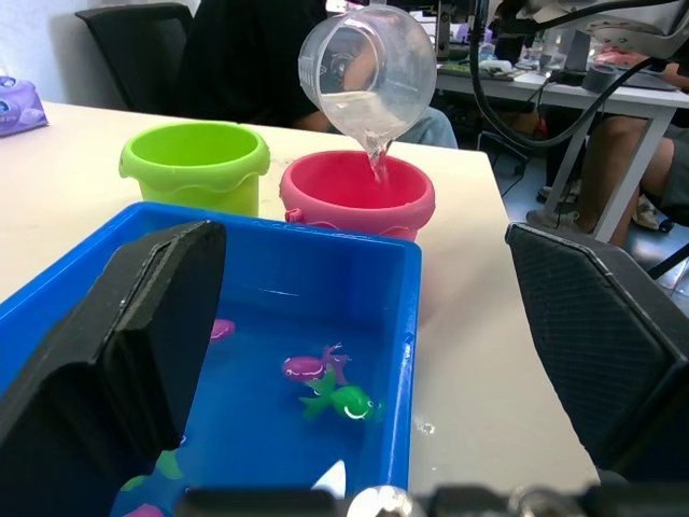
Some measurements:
Prompt: How far from the camera would you say point (39, 65) is (cm)? Leave out the unit.
Response: 80.9

Prompt: Along the viewing direction, how far away is point (138, 393) (cm)? Leave out the unit.
Response: 6.1

Prompt: What's the depth of point (488, 475) in this frame (cm)? Leave out the unit.
Response: 21.4

Prompt: Need depth of point (399, 434) from the camera. Answer in cm. Leave out the unit.
Response: 15.8

Prompt: I need to know which is nearer the camera, point (60, 287) or point (619, 402).
Response: point (619, 402)

Prompt: How far into the scene is point (126, 292), counting from the camera (cm)? Leave out the unit.
Response: 6.2

